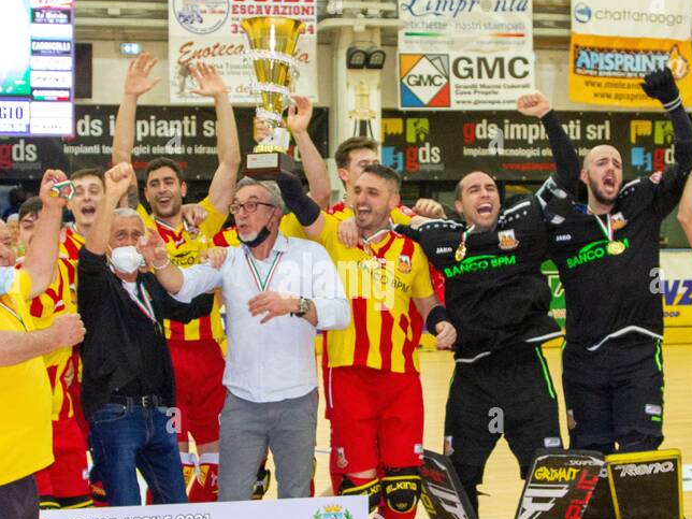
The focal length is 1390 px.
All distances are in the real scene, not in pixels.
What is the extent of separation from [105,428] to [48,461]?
1.19 m

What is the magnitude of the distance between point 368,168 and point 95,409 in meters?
1.78

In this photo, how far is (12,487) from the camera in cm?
496

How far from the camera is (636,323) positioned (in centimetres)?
684

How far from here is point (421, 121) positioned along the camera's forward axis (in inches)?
875

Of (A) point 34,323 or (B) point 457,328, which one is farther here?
(B) point 457,328

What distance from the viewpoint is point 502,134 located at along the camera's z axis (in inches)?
891

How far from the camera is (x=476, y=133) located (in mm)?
22495

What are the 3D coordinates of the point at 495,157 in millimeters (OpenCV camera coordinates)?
(2422, -1644, 22572)

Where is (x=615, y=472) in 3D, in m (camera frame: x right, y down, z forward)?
(1.30, 1.03, 6.66)

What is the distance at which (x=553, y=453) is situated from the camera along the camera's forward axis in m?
6.58

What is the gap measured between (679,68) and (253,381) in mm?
2599

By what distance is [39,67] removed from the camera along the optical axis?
1739 cm

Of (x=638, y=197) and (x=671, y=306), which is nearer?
(x=638, y=197)

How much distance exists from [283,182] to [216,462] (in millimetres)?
1901

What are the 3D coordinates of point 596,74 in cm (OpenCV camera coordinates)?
(396, -291, 2213)

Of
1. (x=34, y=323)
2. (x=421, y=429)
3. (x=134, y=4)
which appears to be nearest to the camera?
(x=34, y=323)

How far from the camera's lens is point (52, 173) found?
5161mm

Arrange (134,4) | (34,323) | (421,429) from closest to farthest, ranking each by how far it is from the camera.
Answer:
(34,323), (421,429), (134,4)

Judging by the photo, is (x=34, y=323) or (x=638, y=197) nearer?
(x=34, y=323)

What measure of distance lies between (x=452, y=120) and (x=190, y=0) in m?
4.79

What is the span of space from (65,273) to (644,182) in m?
2.95

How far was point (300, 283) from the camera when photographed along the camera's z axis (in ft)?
21.1
